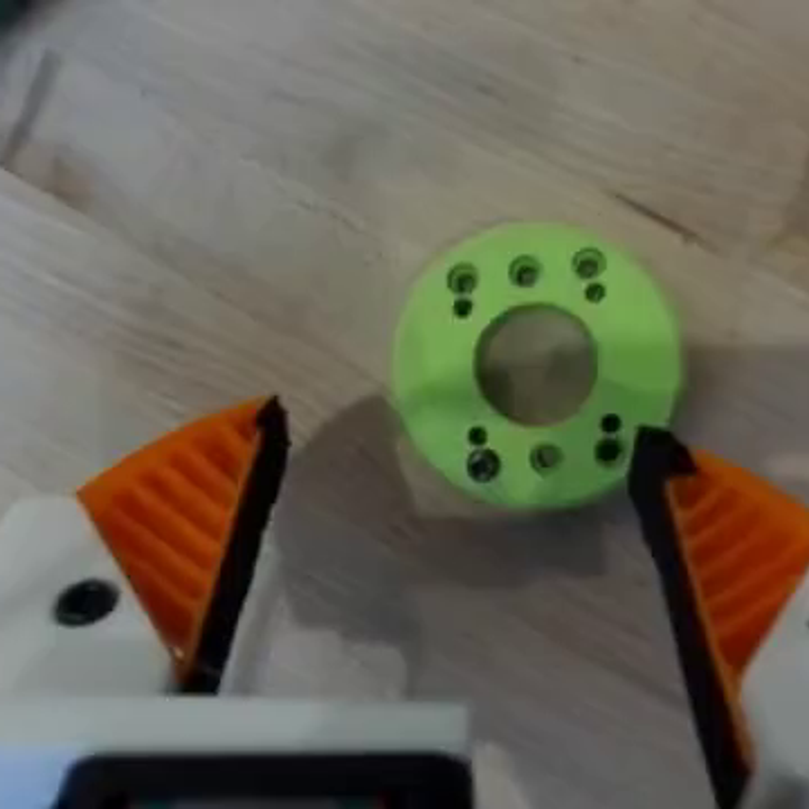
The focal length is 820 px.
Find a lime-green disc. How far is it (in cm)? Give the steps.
Position in the image: (522, 266)
Opposite edges: (472, 492), (599, 239)
Apparent size = √((599 - 472)² + (492 - 239)²) = 283 px
Actual size ≈ 8.5 cm
Distance from the camera = focal length · actual size / apparent size = 820 · 8.5 / 283 = 24.6 cm
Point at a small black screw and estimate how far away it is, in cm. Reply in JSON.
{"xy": [88, 598], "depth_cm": 14.0}
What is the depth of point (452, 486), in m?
0.268
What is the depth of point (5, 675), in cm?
12.0
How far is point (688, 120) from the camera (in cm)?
26.3
